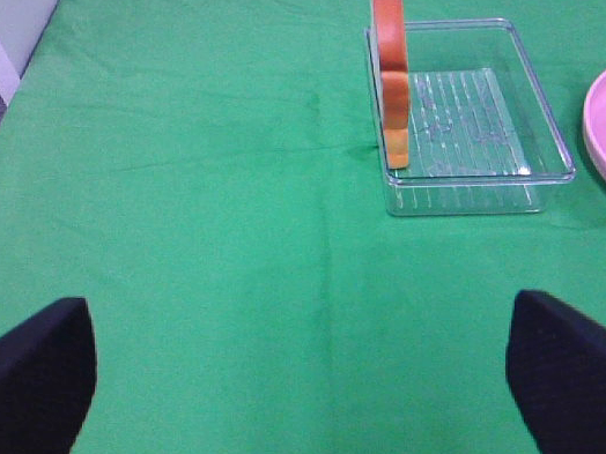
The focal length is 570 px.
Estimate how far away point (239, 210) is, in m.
0.454
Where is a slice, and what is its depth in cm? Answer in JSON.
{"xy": [388, 13], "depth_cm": 39.8}
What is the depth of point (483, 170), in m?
0.471
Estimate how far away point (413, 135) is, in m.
0.499
